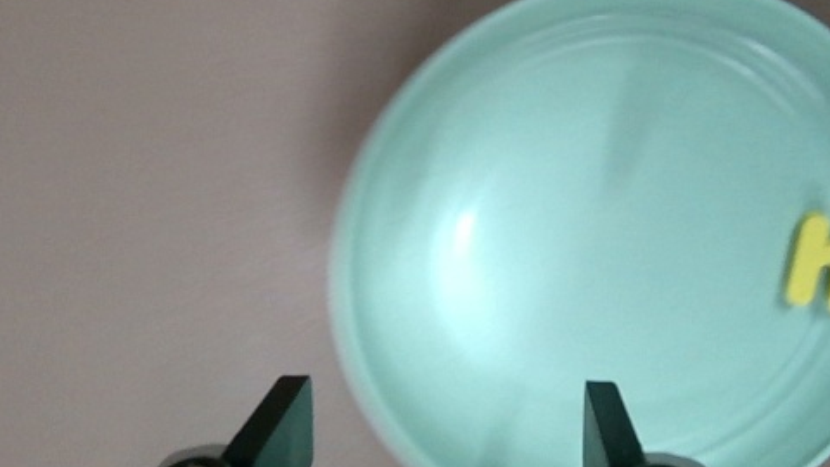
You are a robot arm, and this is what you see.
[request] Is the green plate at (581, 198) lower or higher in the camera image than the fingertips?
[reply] Higher.
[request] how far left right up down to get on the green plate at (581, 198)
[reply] 4.3 cm right / 4.7 cm up.
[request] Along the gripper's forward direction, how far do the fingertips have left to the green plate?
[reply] 8.0 cm.
